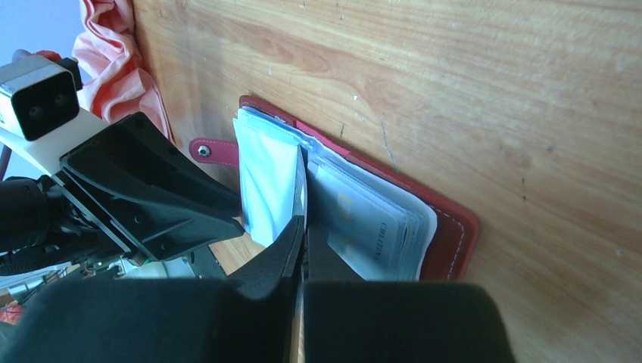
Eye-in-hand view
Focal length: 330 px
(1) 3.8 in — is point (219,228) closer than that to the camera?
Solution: no
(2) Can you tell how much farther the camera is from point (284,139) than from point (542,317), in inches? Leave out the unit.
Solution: 3.0
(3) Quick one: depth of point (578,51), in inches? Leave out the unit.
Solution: 2.8
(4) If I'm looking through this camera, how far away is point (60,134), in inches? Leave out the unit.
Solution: 9.1
